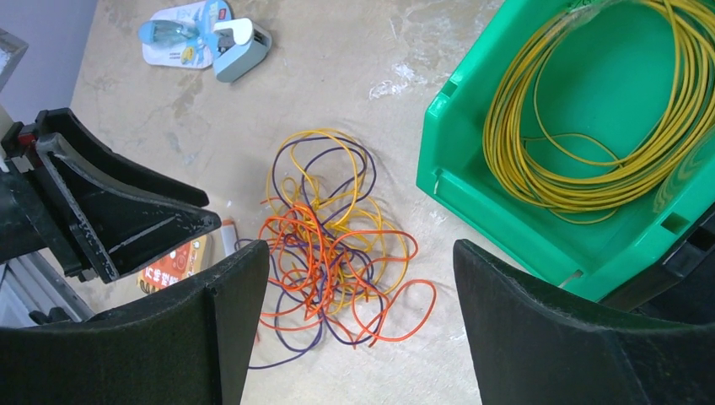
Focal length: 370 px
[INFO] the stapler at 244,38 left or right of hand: Left
